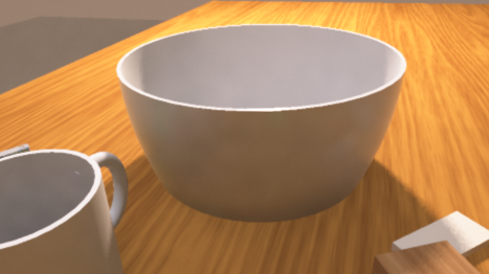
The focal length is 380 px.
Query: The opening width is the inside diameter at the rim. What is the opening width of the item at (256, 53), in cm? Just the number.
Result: 23.8
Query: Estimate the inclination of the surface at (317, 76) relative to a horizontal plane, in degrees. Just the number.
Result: 78
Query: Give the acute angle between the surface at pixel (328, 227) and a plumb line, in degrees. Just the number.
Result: 90
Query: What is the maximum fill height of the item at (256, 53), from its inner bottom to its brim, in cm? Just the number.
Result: 9.8
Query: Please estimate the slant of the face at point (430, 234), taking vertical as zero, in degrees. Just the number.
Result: 90
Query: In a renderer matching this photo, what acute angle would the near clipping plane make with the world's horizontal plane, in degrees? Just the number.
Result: 61
